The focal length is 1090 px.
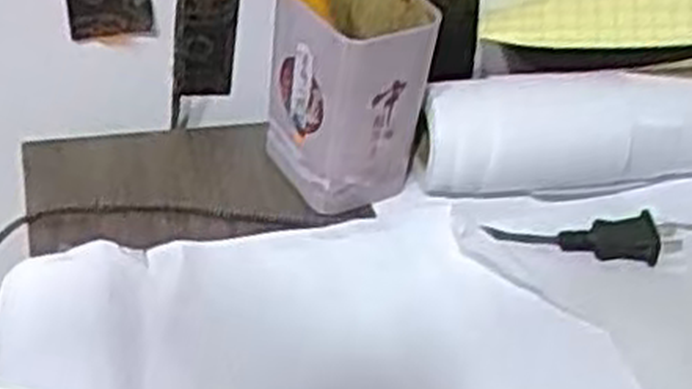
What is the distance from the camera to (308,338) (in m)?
0.560

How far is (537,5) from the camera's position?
619mm

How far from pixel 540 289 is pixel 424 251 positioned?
0.062 m

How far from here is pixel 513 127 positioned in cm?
59.8

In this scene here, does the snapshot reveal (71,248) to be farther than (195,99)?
No

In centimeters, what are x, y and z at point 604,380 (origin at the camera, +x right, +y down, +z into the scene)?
(13.0, 9.3, 55.4)

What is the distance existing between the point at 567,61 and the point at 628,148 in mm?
58

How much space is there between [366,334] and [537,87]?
0.167 metres

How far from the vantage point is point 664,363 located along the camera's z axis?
56.2cm

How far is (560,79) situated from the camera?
60.5 cm

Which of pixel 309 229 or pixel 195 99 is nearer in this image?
pixel 309 229

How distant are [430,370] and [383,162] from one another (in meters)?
0.112

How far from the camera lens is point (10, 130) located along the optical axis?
61.2cm

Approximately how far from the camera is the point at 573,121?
0.601 metres

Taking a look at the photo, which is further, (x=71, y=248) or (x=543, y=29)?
(x=543, y=29)

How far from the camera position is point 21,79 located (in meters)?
0.597

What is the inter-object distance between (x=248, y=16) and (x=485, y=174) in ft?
0.511

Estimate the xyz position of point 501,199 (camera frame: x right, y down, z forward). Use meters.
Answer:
(0.086, 0.003, 0.614)

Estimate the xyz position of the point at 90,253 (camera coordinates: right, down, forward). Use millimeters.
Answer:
(-131, 30, 550)

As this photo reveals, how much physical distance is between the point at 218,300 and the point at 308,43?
13.9cm

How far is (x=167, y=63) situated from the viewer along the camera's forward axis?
2.022ft
